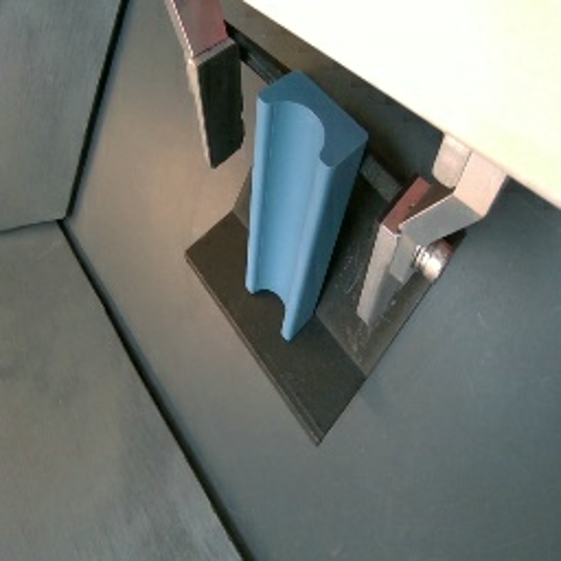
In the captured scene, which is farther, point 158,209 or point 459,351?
point 158,209

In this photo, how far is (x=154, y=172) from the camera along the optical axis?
281mm

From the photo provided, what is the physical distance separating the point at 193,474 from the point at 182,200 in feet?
0.537

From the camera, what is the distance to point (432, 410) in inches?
7.20

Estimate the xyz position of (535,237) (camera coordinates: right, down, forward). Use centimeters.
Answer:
(11.9, -1.4, 15.3)

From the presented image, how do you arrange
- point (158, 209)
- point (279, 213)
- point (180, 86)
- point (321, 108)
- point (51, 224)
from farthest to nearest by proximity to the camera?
point (51, 224)
point (158, 209)
point (180, 86)
point (279, 213)
point (321, 108)

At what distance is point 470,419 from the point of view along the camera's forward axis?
0.570 feet

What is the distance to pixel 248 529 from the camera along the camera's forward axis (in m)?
0.260

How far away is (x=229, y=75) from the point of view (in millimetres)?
138

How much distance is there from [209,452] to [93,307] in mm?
155

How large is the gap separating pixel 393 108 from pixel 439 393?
11.6 cm

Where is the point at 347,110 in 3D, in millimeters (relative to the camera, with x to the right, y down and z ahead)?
(42, -72, 194)

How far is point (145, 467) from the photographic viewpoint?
27.4 cm

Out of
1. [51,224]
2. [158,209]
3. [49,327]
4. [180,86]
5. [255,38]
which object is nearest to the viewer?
[255,38]

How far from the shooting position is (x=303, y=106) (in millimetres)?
127

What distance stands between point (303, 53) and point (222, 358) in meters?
0.167

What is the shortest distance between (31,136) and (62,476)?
22.9 cm

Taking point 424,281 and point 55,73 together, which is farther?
point 55,73

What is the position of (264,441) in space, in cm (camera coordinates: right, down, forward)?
(-0.7, 8.7, 24.5)

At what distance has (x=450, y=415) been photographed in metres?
0.178

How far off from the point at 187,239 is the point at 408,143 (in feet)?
0.551

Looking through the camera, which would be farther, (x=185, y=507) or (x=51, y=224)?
(x=51, y=224)

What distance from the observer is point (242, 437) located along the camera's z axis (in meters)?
0.256
